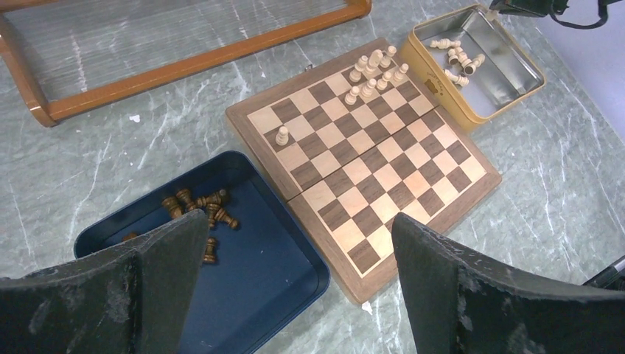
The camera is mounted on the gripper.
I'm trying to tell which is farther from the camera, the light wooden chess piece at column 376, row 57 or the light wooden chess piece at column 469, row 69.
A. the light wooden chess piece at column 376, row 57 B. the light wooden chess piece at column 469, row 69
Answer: B.
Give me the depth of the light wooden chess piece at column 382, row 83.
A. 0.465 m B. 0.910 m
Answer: A.
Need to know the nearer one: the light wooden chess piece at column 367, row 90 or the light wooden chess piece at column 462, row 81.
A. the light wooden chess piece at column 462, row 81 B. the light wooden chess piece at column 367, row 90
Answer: B.
